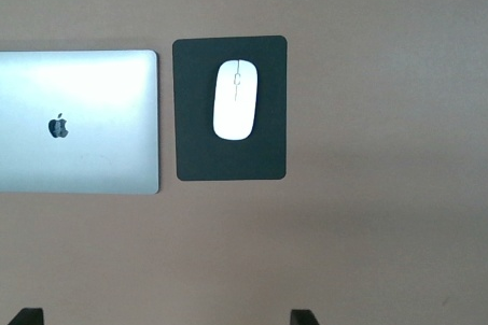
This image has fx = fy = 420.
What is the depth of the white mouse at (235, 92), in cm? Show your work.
True size: about 11.3 cm
Edge pixels: (231, 139), (239, 60)
Size in the image = sqrt((239 - 231)^2 + (139 - 60)^2) = 79 px
Distance = focal length * true size / size in the image = 420 * 11.3 / 79 = 60.1 cm
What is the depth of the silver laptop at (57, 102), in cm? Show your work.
True size: about 21.1 cm
Edge pixels: (57, 52), (57, 192)
Size in the image = 192 - 52 = 140 px
Distance = focal length * true size / size in the image = 420 * 21.1 / 140 = 63.3 cm
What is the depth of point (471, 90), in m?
0.592
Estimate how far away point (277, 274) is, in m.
0.658
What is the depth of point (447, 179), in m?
0.616
